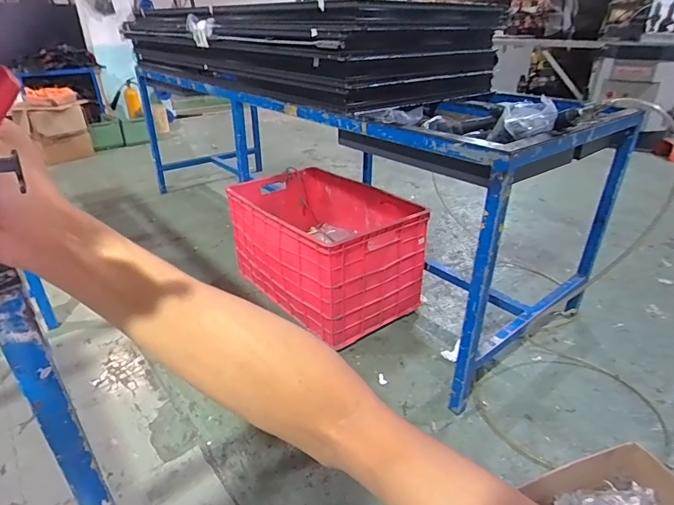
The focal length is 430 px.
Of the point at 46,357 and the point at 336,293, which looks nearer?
the point at 46,357

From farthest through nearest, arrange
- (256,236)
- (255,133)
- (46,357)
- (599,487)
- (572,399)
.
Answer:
(255,133) > (256,236) > (572,399) > (599,487) > (46,357)

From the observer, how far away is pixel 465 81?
1398 mm

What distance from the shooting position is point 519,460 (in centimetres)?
104.9

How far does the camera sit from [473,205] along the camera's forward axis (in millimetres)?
2244

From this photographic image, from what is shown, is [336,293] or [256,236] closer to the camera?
[336,293]

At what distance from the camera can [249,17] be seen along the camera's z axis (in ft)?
4.573

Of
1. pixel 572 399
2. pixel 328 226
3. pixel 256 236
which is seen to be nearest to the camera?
pixel 572 399

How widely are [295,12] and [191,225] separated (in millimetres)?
1385

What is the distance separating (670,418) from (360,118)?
1.103m

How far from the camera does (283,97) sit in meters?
1.534

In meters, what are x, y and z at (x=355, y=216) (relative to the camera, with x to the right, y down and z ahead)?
(0.081, -0.155, 1.860)

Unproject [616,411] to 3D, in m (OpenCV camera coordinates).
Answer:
(0.729, 0.416, 1.114)

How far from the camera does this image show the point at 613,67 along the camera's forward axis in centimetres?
182.5

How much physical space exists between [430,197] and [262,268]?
52.40 inches

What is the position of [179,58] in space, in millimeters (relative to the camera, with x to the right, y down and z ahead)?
(-702, -864, 1898)

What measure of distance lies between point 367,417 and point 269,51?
1.379 metres

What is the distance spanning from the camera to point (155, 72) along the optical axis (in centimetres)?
215.0

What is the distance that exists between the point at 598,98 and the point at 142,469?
2603mm

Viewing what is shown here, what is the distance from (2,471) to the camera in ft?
3.586

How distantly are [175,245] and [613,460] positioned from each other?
1854 mm

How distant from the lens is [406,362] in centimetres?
138.9

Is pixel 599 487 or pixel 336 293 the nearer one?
pixel 599 487
